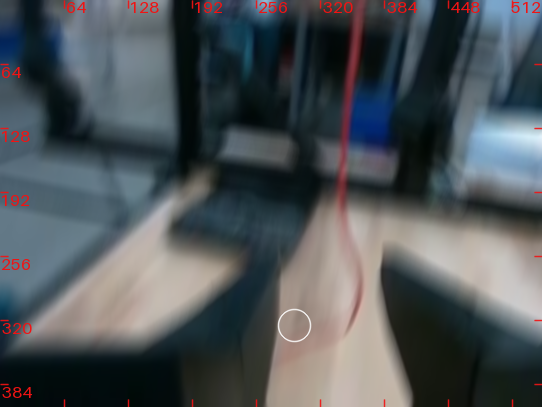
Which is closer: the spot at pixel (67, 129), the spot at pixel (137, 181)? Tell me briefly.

That's the spot at pixel (67, 129).

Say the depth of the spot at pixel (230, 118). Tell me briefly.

That's 2.61 meters.

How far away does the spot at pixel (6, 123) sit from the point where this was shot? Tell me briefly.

The camera is 2.79 meters from the spot at pixel (6, 123).

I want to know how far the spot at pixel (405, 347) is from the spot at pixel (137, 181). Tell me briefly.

About 2.23 meters apart.

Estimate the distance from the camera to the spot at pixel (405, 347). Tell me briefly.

It's 0.08 meters away.

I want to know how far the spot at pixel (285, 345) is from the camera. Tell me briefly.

About 0.33 meters.

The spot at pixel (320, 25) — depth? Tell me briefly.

Roughly 2.44 meters from the viewpoint.

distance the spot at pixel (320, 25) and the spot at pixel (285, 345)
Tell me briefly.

Roughly 2.52 meters in a straight line.

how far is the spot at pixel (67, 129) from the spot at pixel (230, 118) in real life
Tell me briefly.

About 2.01 meters apart.

